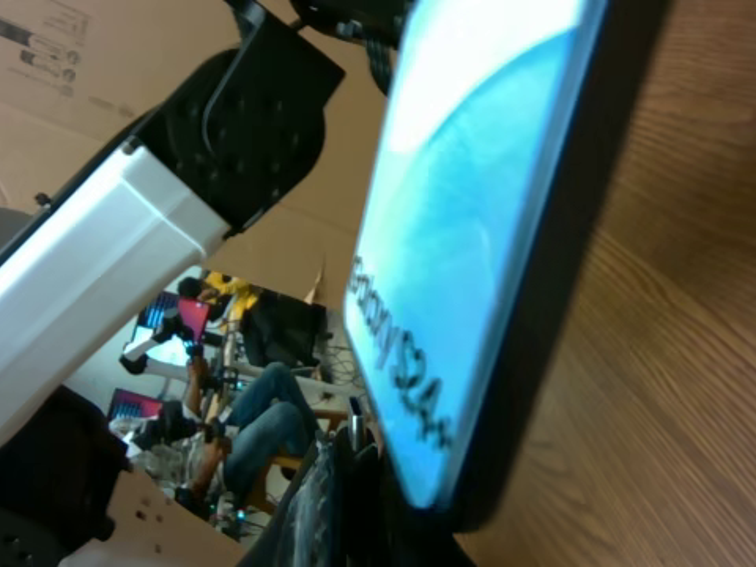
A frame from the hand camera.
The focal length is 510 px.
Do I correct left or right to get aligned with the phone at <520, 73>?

Right

